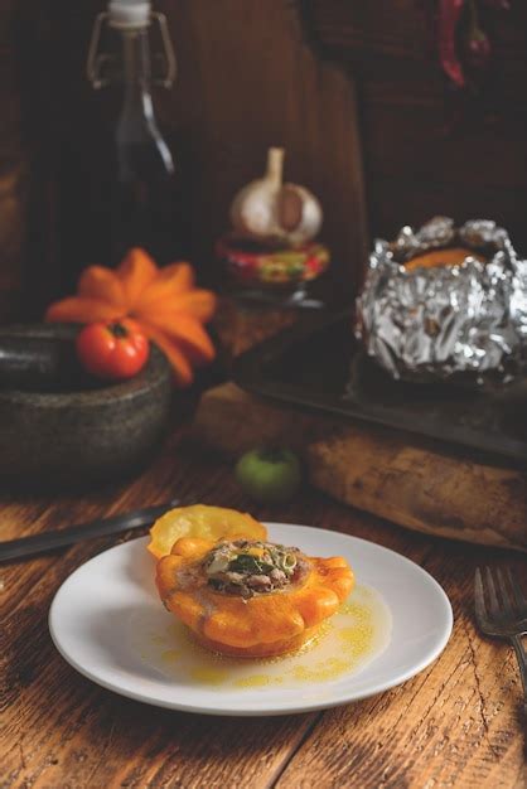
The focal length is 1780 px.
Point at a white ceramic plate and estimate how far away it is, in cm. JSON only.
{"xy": [204, 682], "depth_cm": 93.4}
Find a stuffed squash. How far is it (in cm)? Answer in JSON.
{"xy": [250, 593], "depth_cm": 94.1}
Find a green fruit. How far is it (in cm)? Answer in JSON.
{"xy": [269, 474], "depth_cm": 115.4}
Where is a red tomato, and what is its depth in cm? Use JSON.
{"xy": [112, 349], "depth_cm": 117.1}
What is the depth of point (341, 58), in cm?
135.1
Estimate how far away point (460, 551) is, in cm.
110.9
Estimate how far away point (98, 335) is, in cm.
117.6
